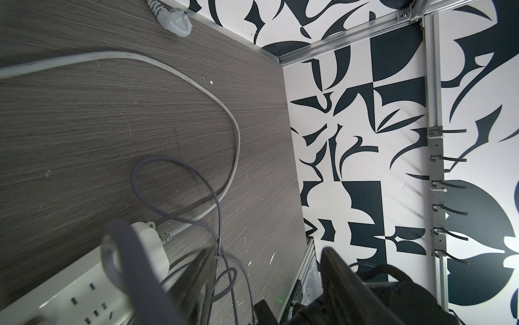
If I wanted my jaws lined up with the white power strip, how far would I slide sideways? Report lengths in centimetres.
Left: 14.9 centimeters
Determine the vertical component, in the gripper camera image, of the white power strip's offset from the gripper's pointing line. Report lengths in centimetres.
Down: 7.1 centimeters
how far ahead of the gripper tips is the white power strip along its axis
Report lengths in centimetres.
2.0 centimeters
